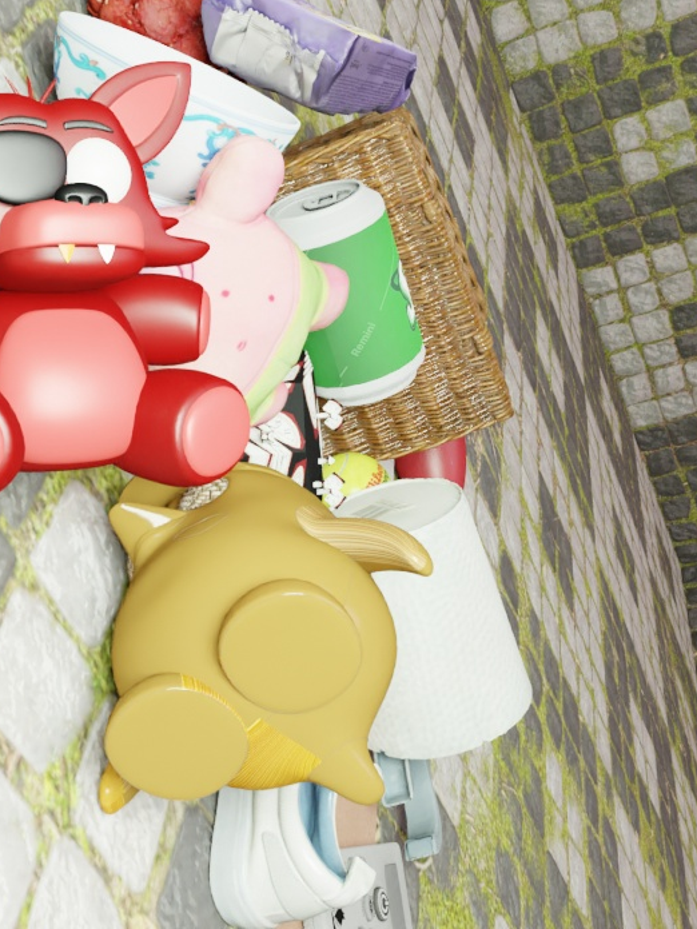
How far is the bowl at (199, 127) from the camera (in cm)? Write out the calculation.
Opposite edges: (57, 18), (295, 135)
Actual span ≈ 15.0 cm
Span in pixels = √((295 - 57)² + (135 - 18)²) = 265 px
Focal length ≈ 1230 px
Distance = focal length · actual span / span in pixels = 1230 · 15.0 / 265 = 69.6 cm
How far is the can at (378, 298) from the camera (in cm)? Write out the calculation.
Opposite edges: (321, 184), (378, 402)
Actual span ≈ 15.6 cm
Span in pixels = √((378 - 321)² + (402 - 184)²) = 225 px
Distance = focal length · actual span / span in pixels = 1230 · 15.6 / 225 = 85.3 cm
